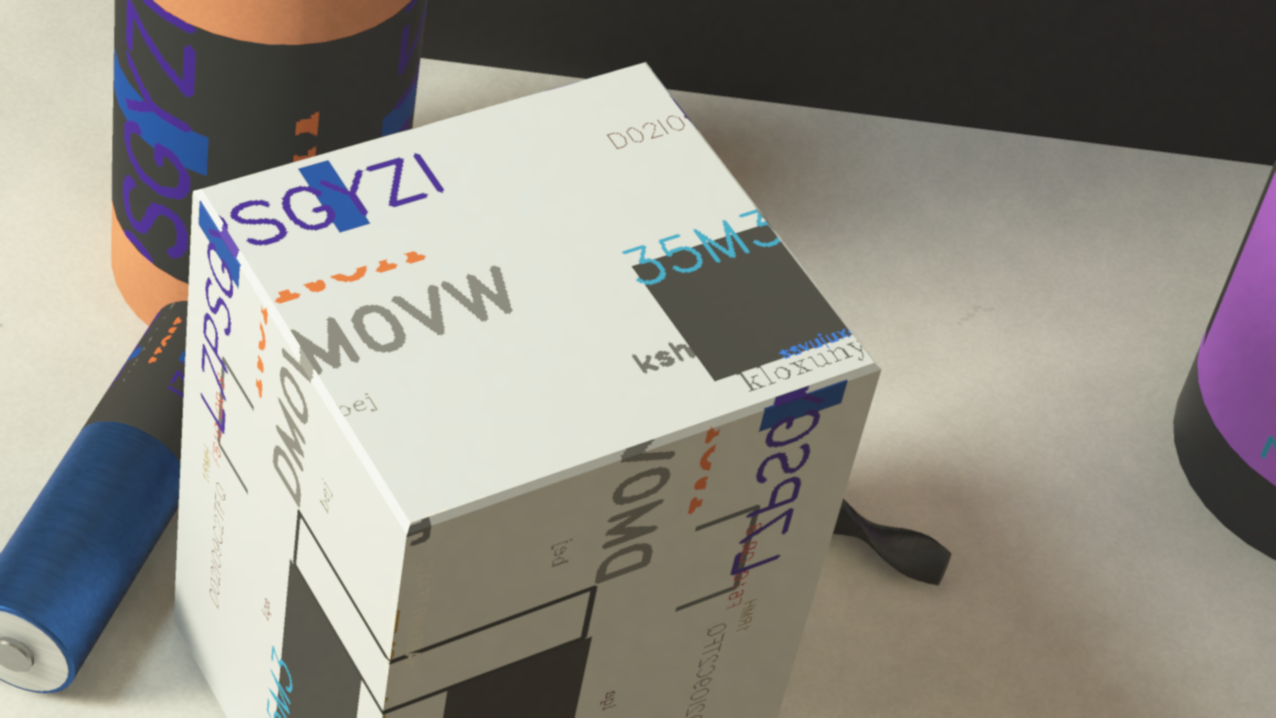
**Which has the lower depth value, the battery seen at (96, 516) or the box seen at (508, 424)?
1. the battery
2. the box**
2

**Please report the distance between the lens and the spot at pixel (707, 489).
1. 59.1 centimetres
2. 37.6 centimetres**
2

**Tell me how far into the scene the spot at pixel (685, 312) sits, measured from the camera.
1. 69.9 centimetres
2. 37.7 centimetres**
2

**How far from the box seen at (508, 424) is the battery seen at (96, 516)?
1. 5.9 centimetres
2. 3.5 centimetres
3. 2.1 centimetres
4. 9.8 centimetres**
4

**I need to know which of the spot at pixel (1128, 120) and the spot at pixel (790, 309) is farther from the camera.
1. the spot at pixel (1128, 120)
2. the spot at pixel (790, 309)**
1

